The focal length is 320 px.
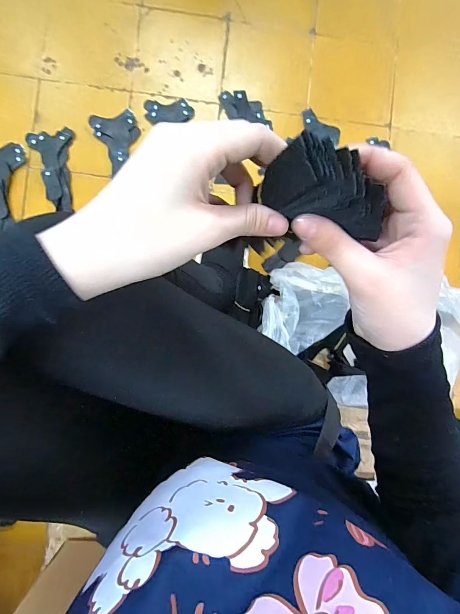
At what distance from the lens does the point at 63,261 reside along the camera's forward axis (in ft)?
0.485

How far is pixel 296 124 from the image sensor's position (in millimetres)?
708

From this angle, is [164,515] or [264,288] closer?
[164,515]

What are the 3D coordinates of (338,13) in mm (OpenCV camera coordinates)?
(243, -658, 707)

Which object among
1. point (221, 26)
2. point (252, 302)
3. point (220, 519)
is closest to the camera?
point (220, 519)

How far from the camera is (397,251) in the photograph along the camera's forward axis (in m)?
0.186

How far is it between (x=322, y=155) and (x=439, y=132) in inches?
30.57

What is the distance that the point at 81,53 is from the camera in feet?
2.191

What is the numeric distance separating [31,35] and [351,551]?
98.4 centimetres

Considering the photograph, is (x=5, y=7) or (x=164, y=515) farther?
(x=5, y=7)

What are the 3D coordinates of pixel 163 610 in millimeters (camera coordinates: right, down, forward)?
(-38, 171, 178)

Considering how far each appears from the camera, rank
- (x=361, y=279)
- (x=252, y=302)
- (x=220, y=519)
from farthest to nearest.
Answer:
(x=252, y=302), (x=220, y=519), (x=361, y=279)

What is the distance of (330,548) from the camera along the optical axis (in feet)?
0.666

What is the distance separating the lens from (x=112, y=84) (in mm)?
671

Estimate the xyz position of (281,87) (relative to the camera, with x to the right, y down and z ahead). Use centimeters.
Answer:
(11.6, -49.2, 70.6)

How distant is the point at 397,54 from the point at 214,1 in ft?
1.399

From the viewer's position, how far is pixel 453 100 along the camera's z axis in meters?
0.718

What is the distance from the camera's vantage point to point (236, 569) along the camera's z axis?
20.3 cm

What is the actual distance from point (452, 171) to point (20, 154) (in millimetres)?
944

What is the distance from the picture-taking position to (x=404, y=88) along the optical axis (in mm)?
719

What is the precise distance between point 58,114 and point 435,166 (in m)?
0.837

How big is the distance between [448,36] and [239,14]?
1.549ft

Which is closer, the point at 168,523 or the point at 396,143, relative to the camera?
the point at 168,523
